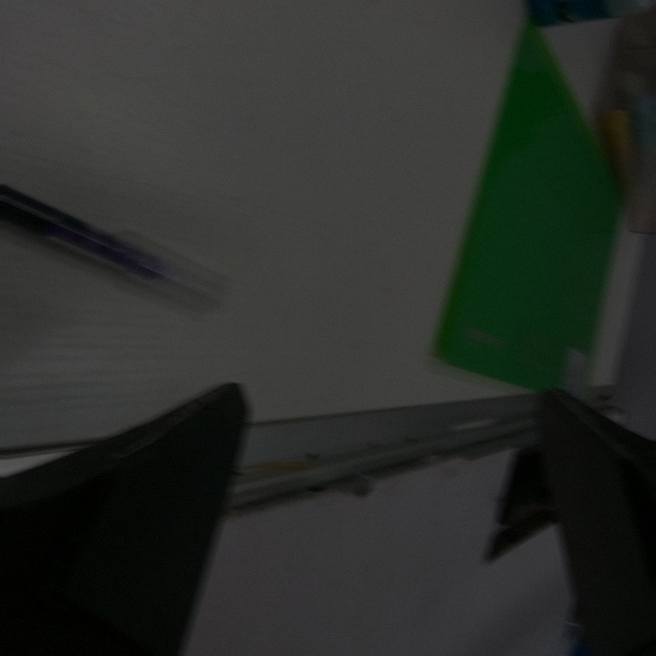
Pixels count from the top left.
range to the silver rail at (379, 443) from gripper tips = 7.6 inches.
